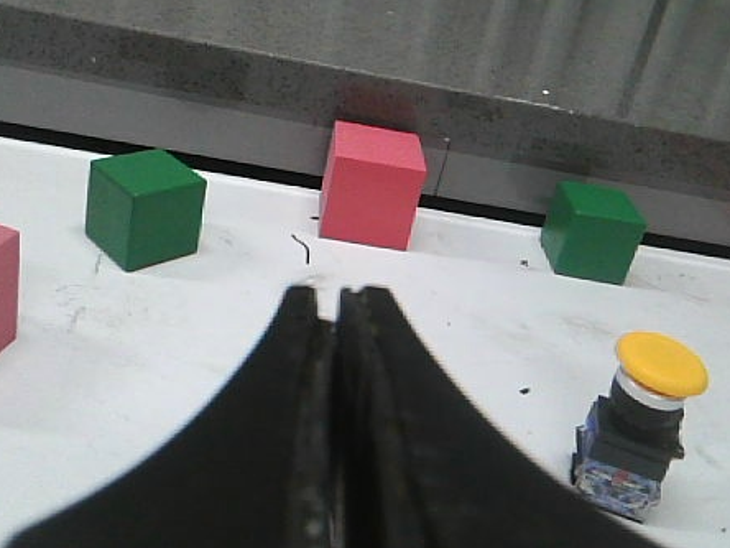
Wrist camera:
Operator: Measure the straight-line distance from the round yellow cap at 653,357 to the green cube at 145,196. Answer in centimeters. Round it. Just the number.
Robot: 26
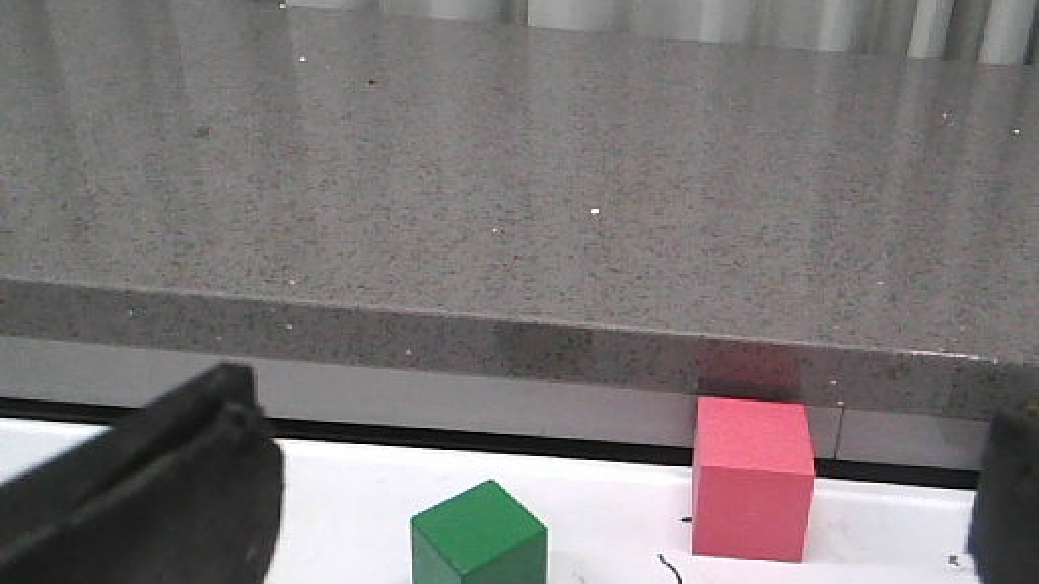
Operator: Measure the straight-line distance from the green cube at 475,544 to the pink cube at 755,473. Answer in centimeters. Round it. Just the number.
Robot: 14
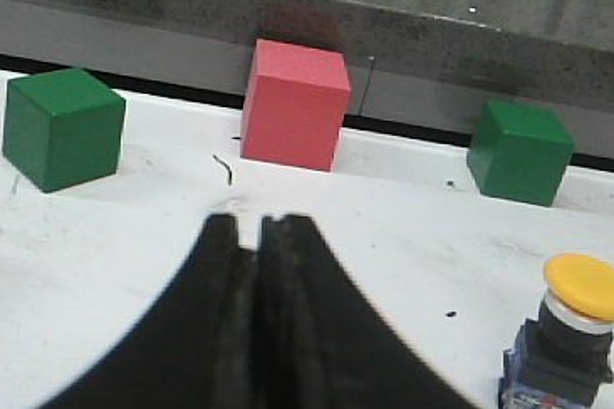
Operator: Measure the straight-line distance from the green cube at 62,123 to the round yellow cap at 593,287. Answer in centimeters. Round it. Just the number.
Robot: 27
